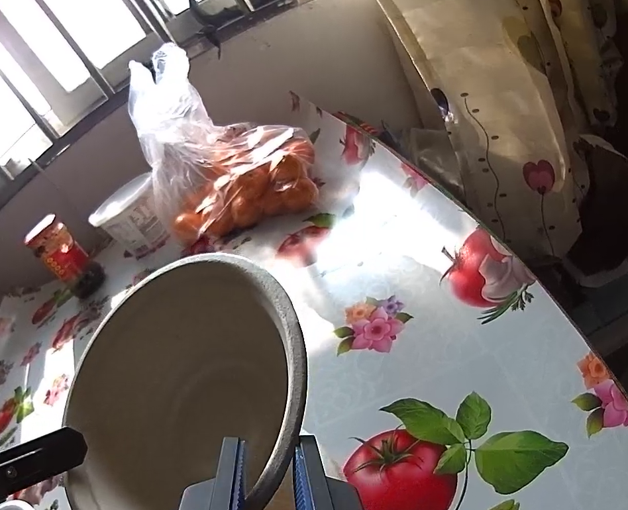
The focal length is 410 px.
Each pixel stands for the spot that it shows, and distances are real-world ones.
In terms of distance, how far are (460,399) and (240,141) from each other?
15.80 inches

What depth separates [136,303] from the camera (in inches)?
7.27

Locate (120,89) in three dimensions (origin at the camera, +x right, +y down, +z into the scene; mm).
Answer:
(-332, -319, 642)

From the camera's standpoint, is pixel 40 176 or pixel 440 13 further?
pixel 40 176

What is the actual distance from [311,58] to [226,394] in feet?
2.095

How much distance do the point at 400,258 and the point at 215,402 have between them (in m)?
0.208

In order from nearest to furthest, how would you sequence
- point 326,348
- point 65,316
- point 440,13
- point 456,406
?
point 456,406, point 326,348, point 440,13, point 65,316

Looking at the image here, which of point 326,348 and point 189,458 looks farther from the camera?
point 326,348

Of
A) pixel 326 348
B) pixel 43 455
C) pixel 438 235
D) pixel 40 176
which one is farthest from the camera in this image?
pixel 40 176

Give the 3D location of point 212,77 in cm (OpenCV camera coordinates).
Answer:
(-16.2, -31.8, 65.0)

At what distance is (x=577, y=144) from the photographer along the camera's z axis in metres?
0.482

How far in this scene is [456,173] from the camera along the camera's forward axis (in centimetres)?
61.3

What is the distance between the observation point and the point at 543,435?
18.2 cm

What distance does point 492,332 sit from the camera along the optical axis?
24.8 centimetres

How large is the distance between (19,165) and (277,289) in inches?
31.10

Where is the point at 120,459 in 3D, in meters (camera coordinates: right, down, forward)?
(-0.091, 0.094, 0.159)

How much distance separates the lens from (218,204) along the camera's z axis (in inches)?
18.71

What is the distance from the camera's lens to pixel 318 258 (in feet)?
1.260

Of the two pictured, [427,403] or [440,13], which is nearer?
[427,403]

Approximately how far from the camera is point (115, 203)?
0.549 m

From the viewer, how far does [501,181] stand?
0.475 metres

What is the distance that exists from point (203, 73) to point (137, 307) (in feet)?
1.912

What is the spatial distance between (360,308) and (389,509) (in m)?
0.158
